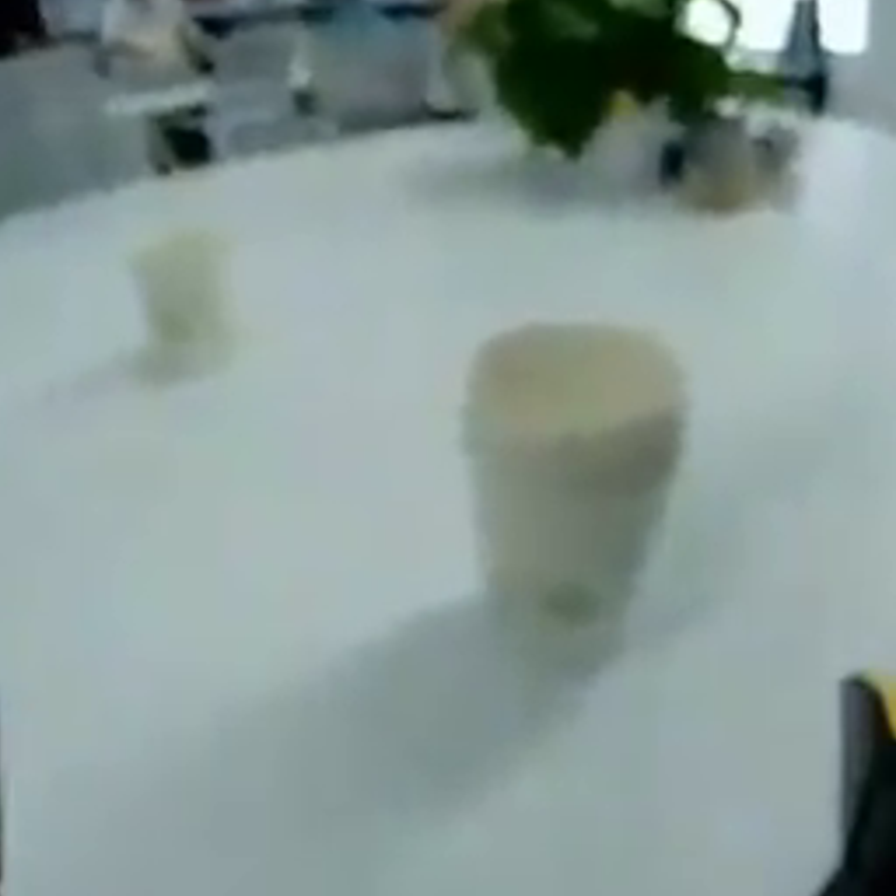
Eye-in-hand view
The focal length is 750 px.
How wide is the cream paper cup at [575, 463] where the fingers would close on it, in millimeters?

63 millimeters, roughly.

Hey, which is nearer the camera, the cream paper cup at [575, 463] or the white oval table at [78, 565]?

That would be the cream paper cup.

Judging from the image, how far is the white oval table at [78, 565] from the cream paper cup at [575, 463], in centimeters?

My estimate is 23.0 centimeters.

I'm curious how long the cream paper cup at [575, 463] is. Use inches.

Approximately 4.1 inches.

